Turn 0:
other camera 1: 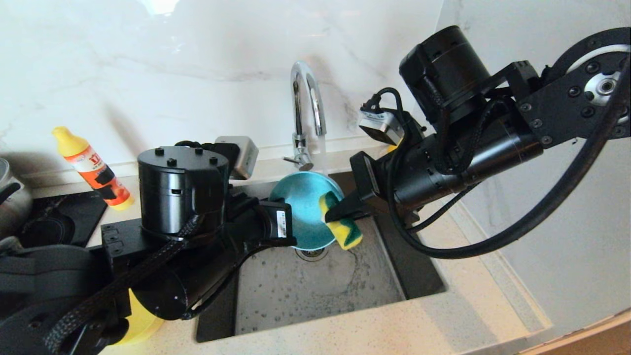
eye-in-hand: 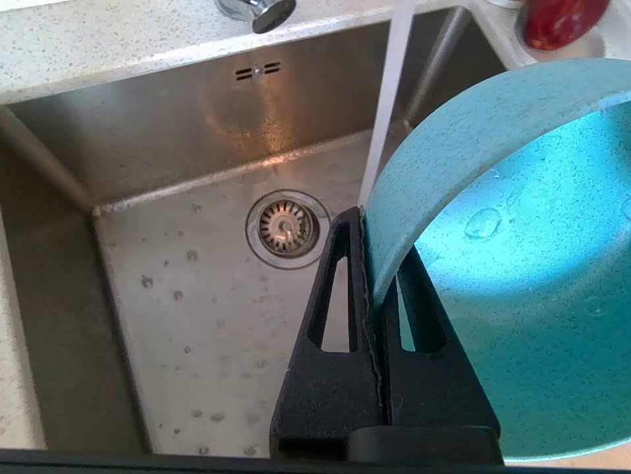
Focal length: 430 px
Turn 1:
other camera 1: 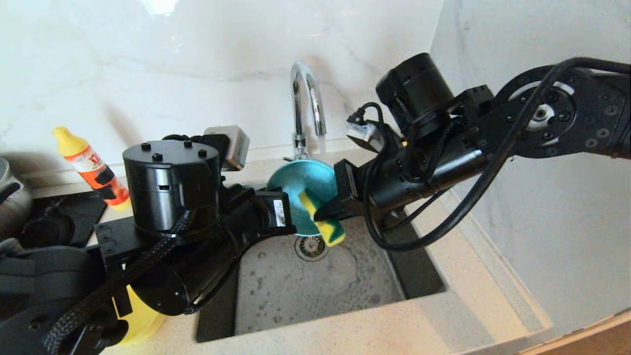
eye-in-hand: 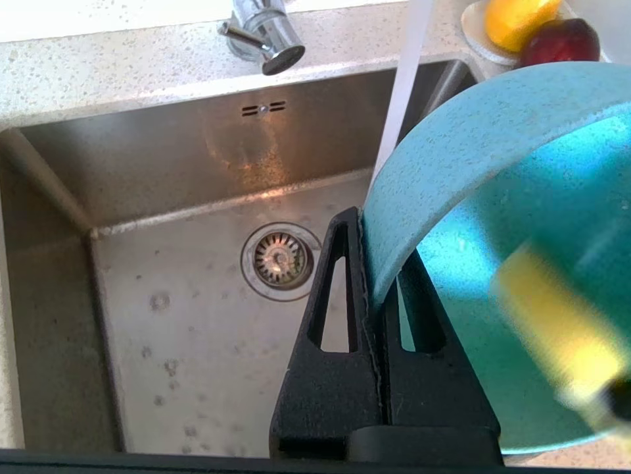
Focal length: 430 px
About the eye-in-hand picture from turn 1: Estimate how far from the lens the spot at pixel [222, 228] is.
Approx. 58.8 cm.
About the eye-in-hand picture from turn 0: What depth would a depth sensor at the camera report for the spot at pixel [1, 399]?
Approx. 27.8 cm.
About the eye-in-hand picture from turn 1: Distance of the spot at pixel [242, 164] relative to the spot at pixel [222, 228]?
Approx. 10.0 cm.
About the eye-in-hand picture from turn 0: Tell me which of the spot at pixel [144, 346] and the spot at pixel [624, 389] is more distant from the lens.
The spot at pixel [144, 346].
